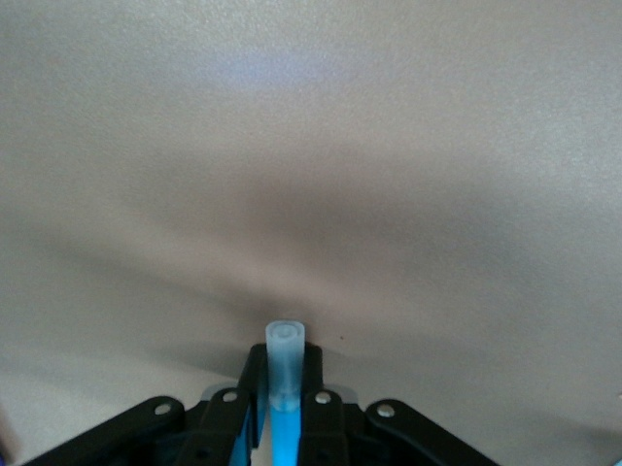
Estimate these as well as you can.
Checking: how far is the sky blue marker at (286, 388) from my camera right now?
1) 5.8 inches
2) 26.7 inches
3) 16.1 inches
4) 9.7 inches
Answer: 1) 5.8 inches
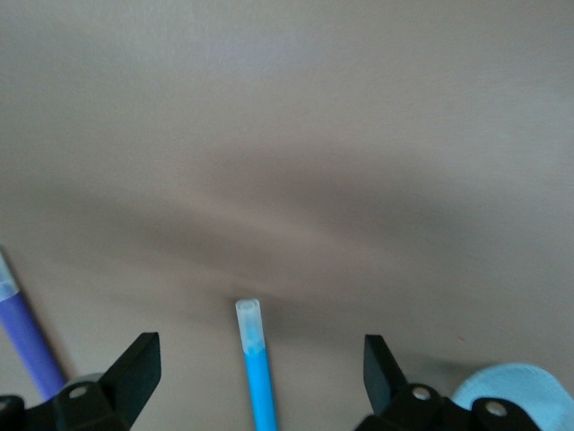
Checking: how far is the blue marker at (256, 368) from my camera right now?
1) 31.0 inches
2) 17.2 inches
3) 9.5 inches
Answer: 3) 9.5 inches
